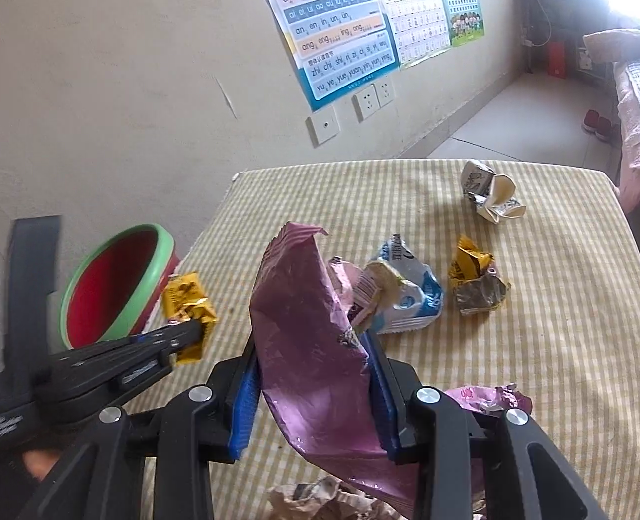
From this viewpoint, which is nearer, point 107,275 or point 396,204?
point 396,204

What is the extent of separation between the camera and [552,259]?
0.728 ft

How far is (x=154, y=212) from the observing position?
0.590 metres

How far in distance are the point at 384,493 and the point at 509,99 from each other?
1873 millimetres

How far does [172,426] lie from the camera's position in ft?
0.196

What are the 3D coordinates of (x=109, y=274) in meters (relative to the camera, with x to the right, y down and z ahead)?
(-0.385, 0.026, 0.463)

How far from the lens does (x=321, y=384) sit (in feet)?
0.333

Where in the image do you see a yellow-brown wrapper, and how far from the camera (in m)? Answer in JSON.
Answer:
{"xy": [478, 283], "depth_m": 0.210}

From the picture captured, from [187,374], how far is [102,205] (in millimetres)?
456

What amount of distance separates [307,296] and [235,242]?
280mm

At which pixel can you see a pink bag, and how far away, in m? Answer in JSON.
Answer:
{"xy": [307, 325], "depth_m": 0.107}

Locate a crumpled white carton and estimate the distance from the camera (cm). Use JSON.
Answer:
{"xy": [491, 194], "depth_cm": 24.2}

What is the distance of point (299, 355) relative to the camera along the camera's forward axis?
105mm

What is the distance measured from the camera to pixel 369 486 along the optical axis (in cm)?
8.6

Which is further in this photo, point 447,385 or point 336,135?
point 336,135

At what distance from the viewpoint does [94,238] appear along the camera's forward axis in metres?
0.516

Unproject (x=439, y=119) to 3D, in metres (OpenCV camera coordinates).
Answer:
(0.493, -0.578, 1.094)

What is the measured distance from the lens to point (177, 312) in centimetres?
21.2

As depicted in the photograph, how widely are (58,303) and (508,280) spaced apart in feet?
2.643
